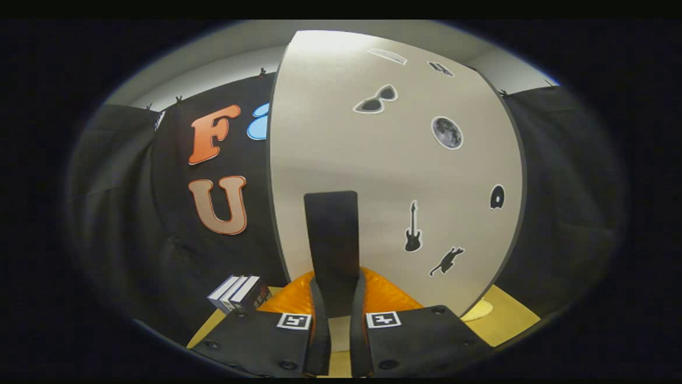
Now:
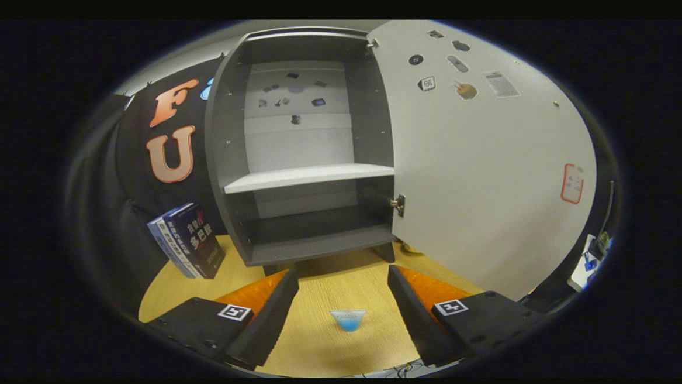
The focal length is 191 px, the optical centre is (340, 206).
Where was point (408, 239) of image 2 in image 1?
hidden
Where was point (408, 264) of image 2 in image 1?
hidden
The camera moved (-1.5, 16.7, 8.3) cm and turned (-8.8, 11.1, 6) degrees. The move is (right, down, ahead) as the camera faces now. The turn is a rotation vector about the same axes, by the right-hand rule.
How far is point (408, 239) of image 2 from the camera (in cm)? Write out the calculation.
Match in image 1: hidden, so can't triangulate
Depth by eye ≈ 48.4 cm
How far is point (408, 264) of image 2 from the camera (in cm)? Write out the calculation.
Match in image 1: hidden, so can't triangulate
Depth by eye ≈ 56.9 cm
